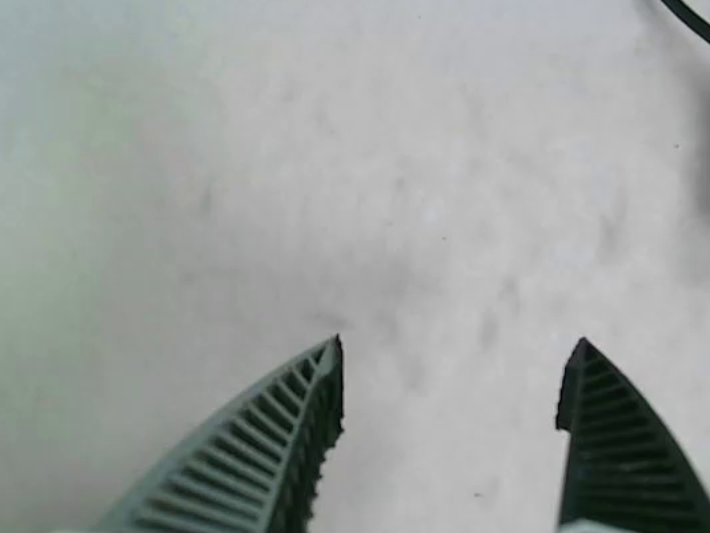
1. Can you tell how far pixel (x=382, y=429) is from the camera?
0.173 meters
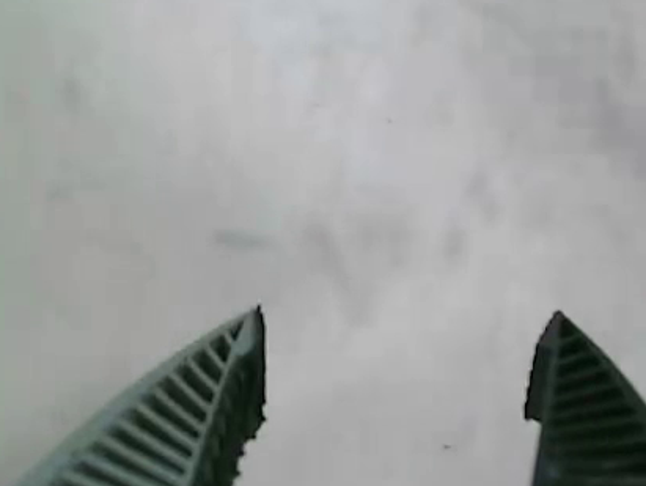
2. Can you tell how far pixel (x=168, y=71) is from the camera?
0.164 meters
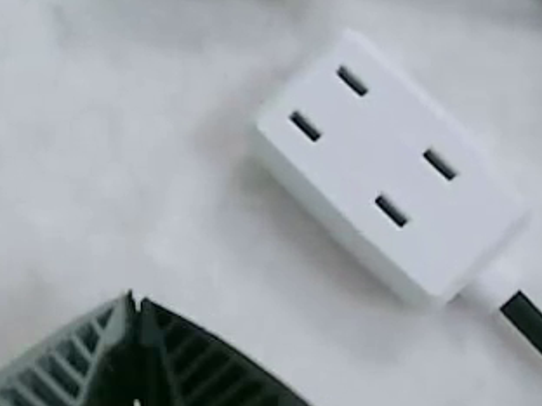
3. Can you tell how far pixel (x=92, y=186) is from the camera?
0.175 meters
